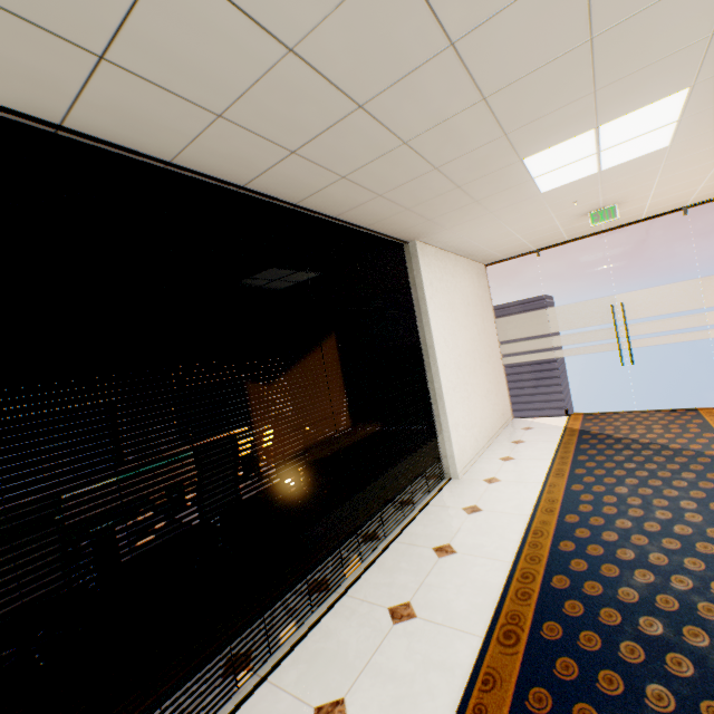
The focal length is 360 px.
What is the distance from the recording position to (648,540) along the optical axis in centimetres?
262

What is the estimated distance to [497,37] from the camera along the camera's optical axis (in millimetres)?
1578

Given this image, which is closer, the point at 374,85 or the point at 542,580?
the point at 374,85

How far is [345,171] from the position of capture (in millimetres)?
2477

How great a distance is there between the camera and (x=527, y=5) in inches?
56.9

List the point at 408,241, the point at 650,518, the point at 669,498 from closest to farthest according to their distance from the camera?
1. the point at 650,518
2. the point at 669,498
3. the point at 408,241

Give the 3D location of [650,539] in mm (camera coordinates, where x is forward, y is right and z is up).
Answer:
(2629, 2165, -1343)

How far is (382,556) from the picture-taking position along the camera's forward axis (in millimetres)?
3062

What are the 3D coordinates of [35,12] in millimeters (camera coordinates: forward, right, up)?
(1149, -1036, 1108)

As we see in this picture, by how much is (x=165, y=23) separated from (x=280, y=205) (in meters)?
1.55

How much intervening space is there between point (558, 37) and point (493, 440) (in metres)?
5.11

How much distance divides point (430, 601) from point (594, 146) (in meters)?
3.59

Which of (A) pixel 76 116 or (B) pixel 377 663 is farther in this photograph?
(B) pixel 377 663

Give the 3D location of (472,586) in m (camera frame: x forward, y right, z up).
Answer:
(2.50, 0.81, -1.60)

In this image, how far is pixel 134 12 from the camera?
1.20 metres

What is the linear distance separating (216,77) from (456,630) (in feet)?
10.3

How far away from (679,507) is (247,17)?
14.1ft

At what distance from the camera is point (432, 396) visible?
4508 mm

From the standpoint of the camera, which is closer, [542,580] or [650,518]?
[542,580]

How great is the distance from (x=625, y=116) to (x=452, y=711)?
144 inches

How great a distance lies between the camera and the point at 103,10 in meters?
1.18

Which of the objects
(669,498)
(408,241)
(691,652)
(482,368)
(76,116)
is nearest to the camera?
(76,116)

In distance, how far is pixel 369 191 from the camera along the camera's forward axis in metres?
2.85
